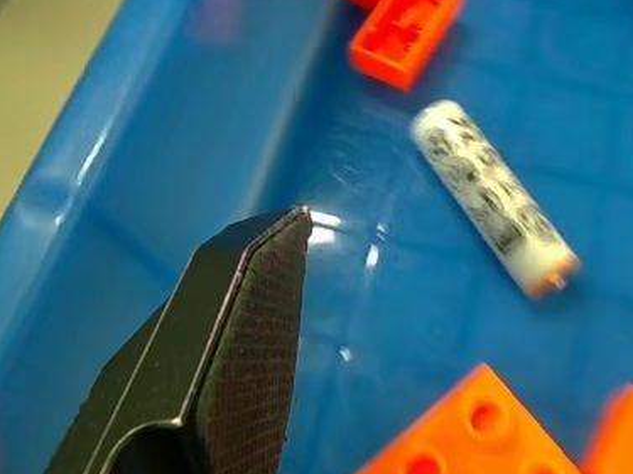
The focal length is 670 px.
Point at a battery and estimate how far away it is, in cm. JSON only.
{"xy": [513, 225], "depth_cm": 14.8}
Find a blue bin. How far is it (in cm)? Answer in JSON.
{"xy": [93, 242], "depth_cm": 10.1}
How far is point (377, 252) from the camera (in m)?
0.156
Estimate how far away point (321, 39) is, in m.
0.183
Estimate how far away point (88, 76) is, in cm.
10.6
